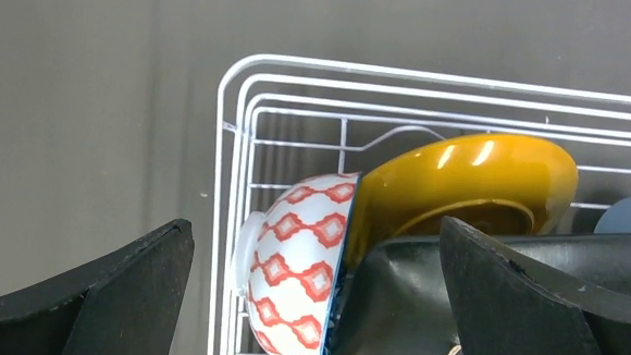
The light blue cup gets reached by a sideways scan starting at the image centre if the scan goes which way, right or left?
Right
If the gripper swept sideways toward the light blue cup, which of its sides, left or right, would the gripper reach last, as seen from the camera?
Right
